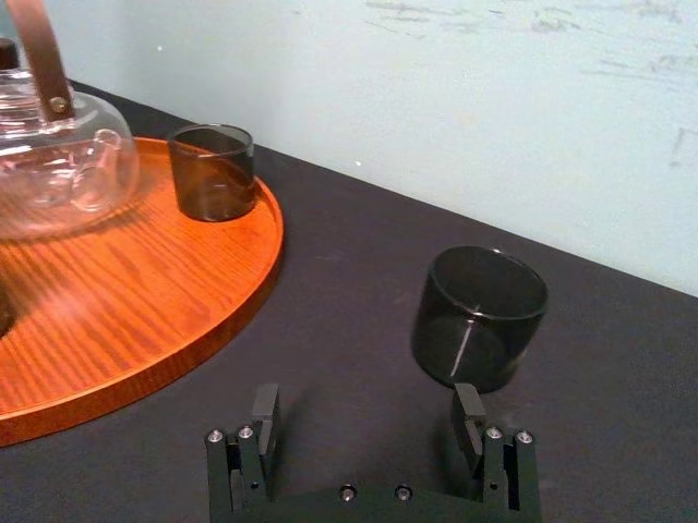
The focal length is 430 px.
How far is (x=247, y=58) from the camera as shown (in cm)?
46.9

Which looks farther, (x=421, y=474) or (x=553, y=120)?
(x=553, y=120)

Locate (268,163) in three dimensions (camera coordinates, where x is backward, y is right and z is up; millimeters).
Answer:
(-472, -91, 115)

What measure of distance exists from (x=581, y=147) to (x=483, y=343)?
8.63 inches

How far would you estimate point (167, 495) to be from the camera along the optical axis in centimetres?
18.4

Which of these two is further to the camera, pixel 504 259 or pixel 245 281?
pixel 245 281

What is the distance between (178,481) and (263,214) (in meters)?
0.231

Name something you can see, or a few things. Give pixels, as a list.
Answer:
- glass (480, 316)

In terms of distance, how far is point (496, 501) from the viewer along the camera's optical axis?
0.137 meters

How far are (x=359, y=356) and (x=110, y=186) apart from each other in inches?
8.54

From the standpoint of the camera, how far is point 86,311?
0.854ft

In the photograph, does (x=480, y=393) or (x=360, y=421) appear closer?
(x=360, y=421)

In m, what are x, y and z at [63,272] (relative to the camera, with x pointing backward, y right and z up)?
(-0.286, -0.193, -0.003)

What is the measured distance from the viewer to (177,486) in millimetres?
187

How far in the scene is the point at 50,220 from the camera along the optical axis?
11.64 inches

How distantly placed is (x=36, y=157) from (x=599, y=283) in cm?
42.1

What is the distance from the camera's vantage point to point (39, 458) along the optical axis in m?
0.191

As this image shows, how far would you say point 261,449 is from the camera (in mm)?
149
